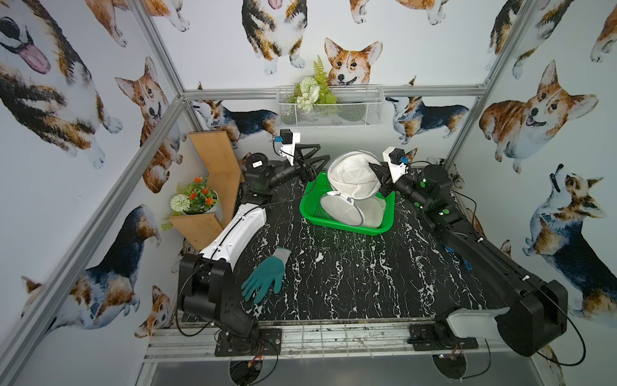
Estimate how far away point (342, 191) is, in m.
0.703
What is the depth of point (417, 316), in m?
0.805
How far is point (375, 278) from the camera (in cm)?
88.6
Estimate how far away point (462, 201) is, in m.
1.170
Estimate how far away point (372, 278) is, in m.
0.885
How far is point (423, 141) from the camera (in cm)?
116.3
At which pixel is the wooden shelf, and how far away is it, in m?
(217, 154), 1.050 m
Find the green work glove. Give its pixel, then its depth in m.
(269, 269), 0.911 m
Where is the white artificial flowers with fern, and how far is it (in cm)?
(310, 91), 80.6 cm
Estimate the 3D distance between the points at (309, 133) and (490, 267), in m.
0.862
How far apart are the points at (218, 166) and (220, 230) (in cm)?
38.3
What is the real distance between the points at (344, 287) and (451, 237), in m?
0.461
